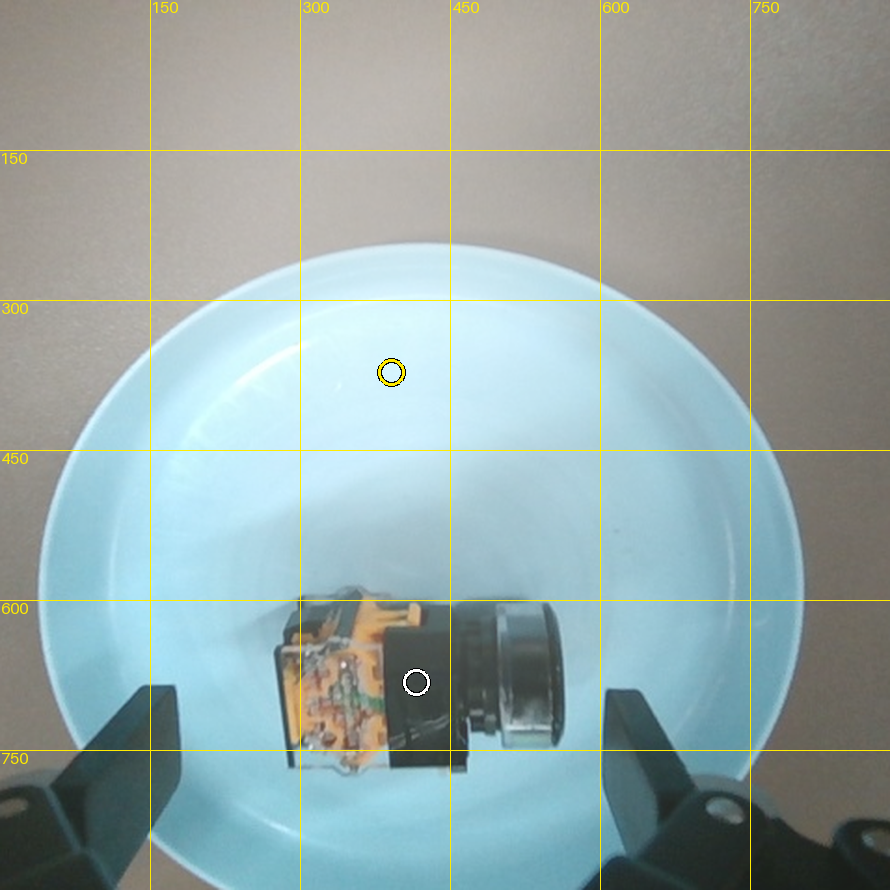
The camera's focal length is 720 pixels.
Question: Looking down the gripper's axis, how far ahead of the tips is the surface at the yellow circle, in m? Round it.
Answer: roughly 0.02 m

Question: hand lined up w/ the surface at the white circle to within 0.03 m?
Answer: yes

